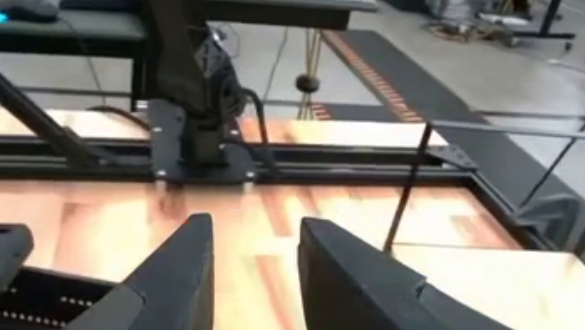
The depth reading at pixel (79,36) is eighty-seven centimetres.
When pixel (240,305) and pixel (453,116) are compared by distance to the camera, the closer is pixel (240,305).
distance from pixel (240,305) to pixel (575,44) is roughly five hundred twenty-six centimetres
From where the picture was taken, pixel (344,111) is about two hundred ninety-nine centimetres away.
